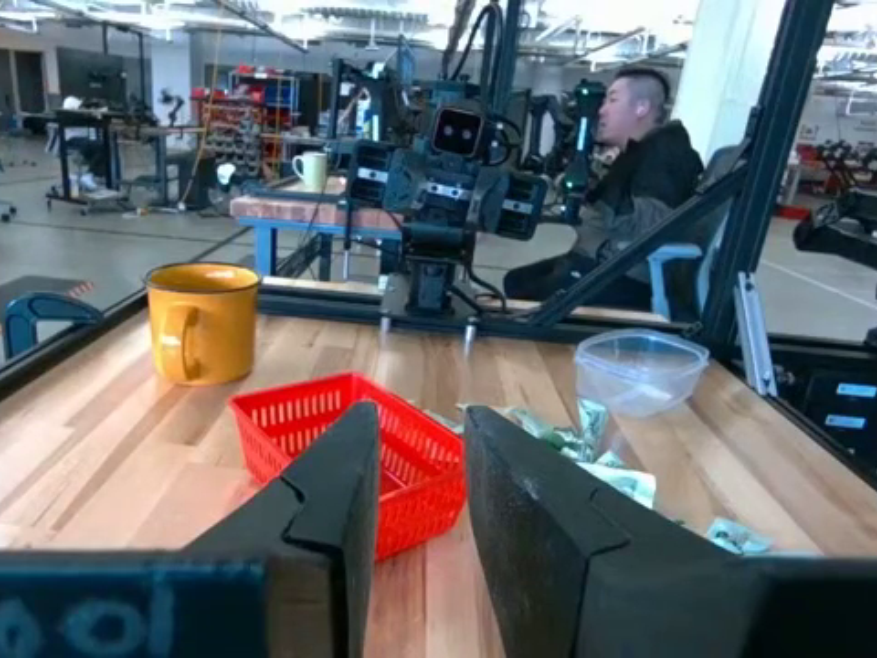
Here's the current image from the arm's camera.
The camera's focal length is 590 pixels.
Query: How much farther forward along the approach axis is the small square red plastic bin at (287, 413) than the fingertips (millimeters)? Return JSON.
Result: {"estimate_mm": 301}
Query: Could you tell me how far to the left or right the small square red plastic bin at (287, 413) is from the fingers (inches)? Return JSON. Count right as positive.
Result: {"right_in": -3.0}
